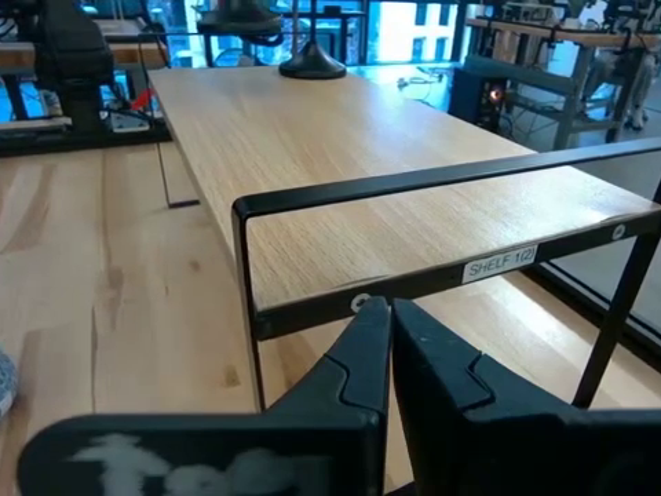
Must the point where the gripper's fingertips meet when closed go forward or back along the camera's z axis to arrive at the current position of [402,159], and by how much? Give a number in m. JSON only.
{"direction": "forward", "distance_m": 0.167}

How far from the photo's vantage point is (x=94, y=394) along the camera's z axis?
0.292m

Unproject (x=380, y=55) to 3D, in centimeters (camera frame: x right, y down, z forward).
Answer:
(39.2, -148.3, 343.7)

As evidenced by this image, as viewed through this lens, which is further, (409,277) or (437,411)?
(409,277)

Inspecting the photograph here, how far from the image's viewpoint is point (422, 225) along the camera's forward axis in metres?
0.201

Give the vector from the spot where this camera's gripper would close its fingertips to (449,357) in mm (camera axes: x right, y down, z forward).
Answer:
(3, -1, -35)

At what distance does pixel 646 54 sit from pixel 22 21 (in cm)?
322.3

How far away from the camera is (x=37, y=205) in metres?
0.518

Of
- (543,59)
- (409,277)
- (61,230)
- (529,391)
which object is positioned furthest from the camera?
(543,59)

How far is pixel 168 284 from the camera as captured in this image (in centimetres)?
39.6

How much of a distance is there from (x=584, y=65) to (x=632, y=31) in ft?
1.282

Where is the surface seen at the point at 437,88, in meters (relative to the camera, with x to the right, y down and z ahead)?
(0.830, -1.232, 3.425)

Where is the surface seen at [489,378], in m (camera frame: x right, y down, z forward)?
(0.024, 0.020, 0.066)

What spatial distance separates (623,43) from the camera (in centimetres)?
259.8

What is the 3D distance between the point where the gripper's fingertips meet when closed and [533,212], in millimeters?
133

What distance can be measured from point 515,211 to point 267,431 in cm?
20.1

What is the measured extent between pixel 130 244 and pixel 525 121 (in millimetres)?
3337

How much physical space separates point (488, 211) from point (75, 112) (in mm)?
652

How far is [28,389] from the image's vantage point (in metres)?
0.295

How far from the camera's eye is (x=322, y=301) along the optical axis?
0.159 metres

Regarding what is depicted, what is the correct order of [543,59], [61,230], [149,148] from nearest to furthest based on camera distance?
[61,230] → [149,148] → [543,59]

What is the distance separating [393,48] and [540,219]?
3583 millimetres

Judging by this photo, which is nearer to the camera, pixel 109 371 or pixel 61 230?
pixel 109 371

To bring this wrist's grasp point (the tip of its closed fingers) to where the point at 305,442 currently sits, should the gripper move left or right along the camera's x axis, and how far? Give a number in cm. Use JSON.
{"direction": "left", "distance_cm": 1.9}

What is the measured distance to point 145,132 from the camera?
0.699 metres

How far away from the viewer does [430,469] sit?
74mm

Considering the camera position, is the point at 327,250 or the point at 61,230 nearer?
the point at 327,250
